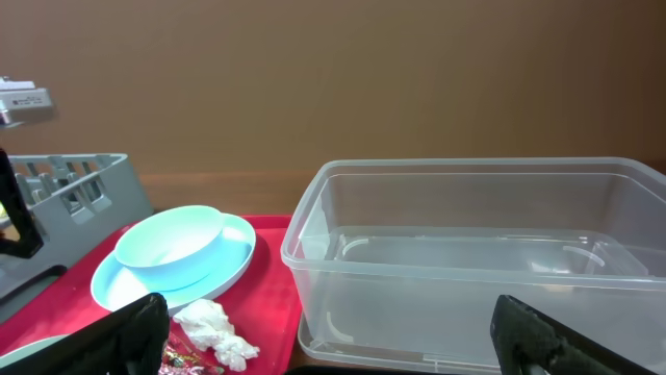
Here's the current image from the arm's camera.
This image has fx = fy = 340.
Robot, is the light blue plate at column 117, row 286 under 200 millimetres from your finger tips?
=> No.
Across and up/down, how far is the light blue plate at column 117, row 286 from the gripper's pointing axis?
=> 241 millimetres left, 188 millimetres down.
